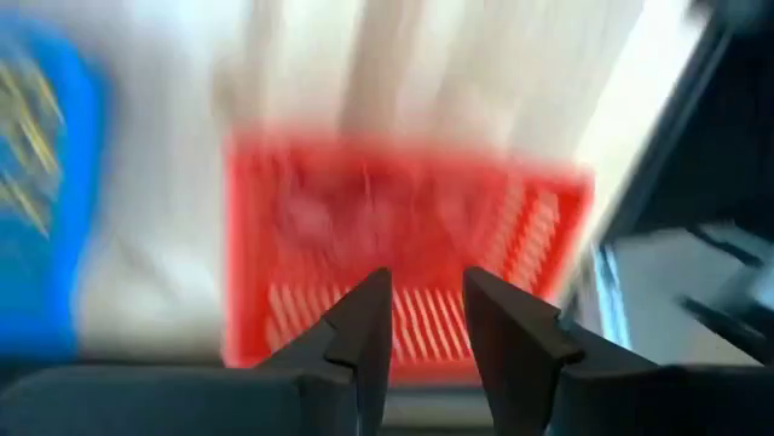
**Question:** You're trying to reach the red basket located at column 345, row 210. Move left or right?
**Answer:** left

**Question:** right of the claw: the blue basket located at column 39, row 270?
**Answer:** no

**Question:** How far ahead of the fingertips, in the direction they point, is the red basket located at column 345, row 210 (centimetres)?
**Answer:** 10.5

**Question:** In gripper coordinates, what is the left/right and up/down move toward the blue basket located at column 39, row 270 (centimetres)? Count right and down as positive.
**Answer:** [-15.9, 2.0]

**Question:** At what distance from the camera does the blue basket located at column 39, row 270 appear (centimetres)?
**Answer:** 16.4

